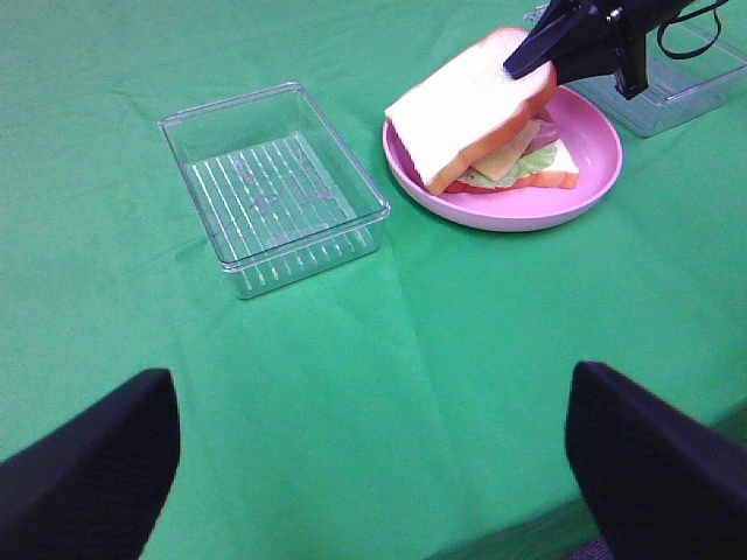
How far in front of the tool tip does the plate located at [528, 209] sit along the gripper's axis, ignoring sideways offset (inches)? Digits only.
14.8
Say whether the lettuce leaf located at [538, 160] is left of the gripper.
No.
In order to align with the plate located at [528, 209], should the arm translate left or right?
right
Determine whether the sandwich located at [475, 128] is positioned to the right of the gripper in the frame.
Yes.
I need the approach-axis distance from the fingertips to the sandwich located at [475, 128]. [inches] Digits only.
14.5
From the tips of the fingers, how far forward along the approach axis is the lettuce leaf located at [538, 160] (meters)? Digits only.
0.400
